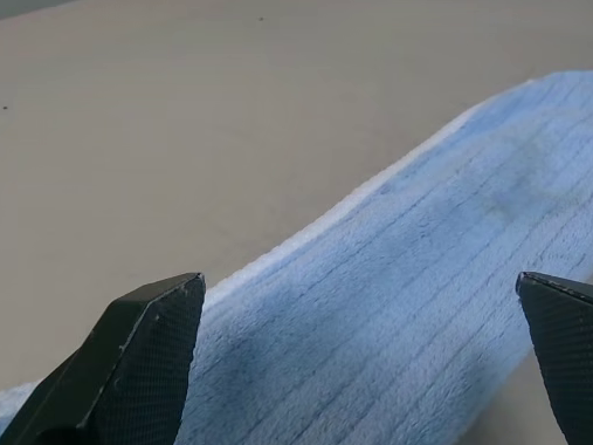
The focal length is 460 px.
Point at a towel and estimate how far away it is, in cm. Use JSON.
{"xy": [352, 353], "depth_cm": 13.3}
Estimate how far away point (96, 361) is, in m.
0.06
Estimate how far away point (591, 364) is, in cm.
7.7
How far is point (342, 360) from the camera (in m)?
0.13
